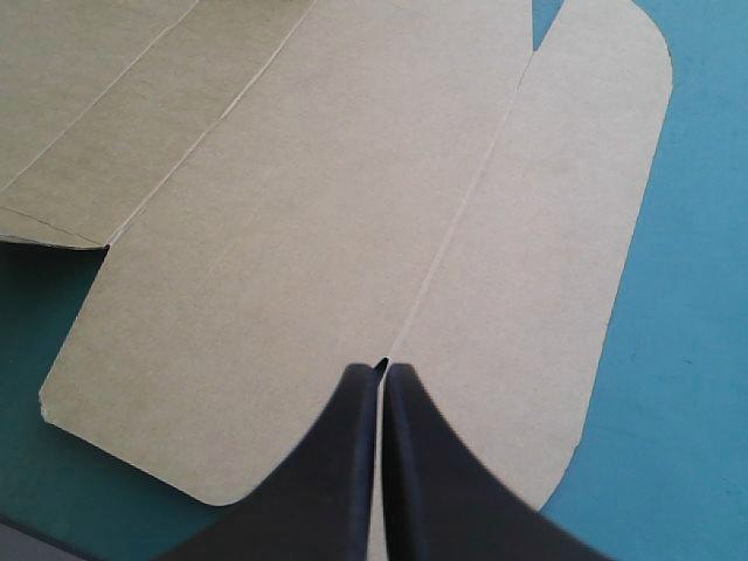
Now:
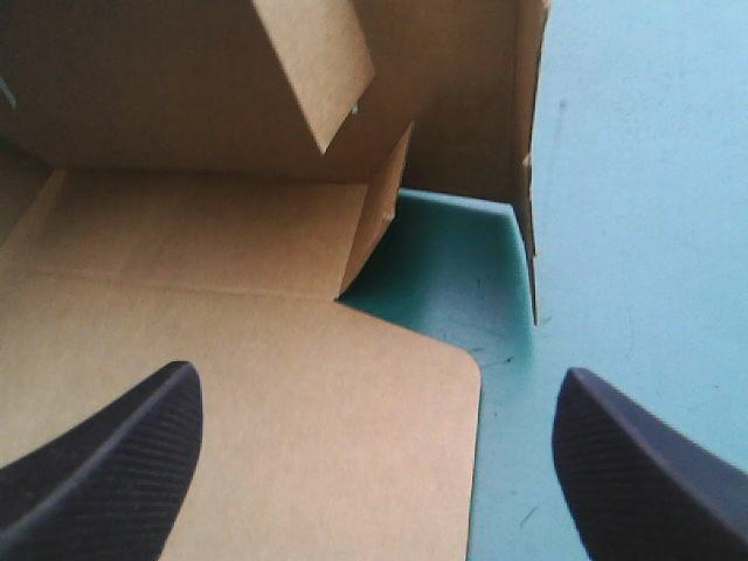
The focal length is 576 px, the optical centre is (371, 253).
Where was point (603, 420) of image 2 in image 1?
on the gripper
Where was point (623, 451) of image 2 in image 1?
on the gripper
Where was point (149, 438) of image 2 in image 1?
on the gripper
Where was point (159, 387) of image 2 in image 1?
on the gripper
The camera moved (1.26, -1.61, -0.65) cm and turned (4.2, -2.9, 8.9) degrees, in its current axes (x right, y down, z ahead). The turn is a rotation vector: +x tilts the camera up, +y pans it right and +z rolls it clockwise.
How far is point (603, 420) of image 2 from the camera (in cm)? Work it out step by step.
Match in image 1: it moves with the camera, so can't triangulate
Estimated depth ~ 10.0 cm
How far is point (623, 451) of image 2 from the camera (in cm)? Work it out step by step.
Match in image 1: it moves with the camera, so can't triangulate
Estimated depth ~ 9.3 cm
